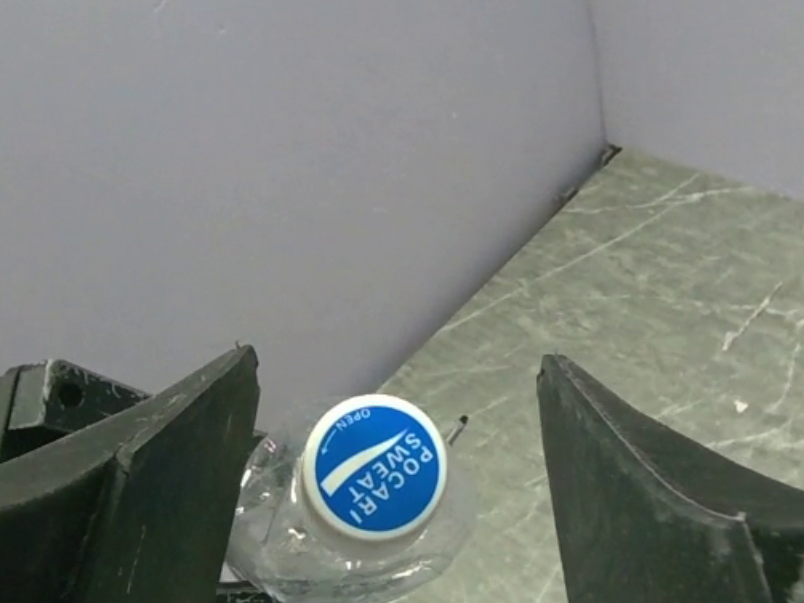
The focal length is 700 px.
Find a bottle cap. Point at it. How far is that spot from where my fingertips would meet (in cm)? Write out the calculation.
Where the fingertips would meet: pixel (394, 366), depth ≈ 14.9 cm
Bottle cap: pixel (372, 462), depth ≈ 13.7 cm
Ahead = object depth - fingertip depth = 13.7 - 14.9 = -1.2 cm
Right of the fingertips ≈ -0.4 cm
Down from the fingertips ≈ 1.8 cm
Distance = √(ahead² + right² + down²) = √((-1.2)² + (-0.4)² + 1.8²) = 2.2 cm
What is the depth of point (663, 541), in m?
0.071
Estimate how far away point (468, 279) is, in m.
0.868
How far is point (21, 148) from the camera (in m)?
0.498
